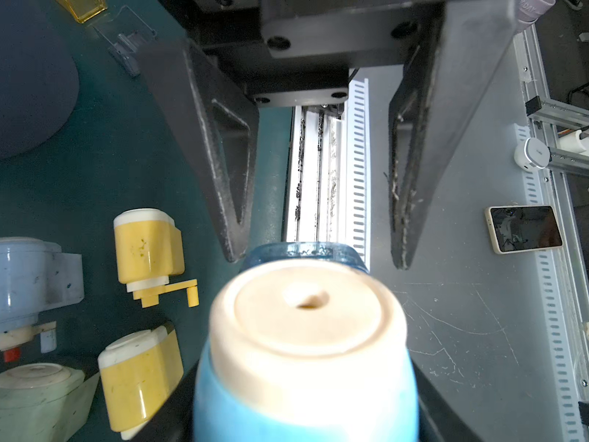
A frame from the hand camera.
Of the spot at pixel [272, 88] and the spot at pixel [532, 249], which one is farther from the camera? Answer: the spot at pixel [532, 249]
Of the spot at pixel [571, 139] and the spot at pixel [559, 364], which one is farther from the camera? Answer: the spot at pixel [571, 139]
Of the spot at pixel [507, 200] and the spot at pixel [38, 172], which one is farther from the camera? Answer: the spot at pixel [507, 200]
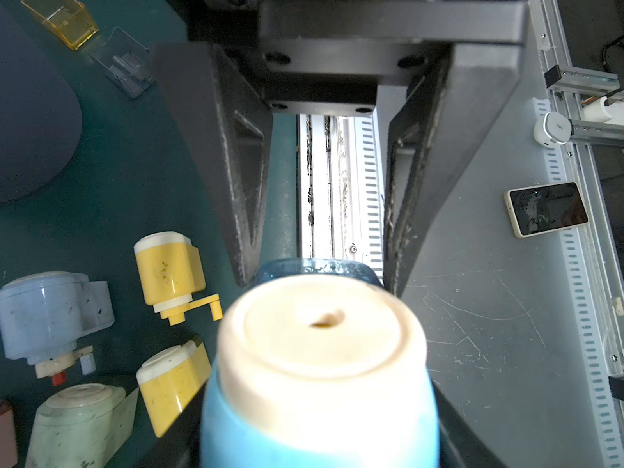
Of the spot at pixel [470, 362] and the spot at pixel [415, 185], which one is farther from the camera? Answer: the spot at pixel [470, 362]
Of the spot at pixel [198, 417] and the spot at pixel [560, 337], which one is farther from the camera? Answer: the spot at pixel [560, 337]
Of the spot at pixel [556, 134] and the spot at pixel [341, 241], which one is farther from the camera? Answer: the spot at pixel [556, 134]
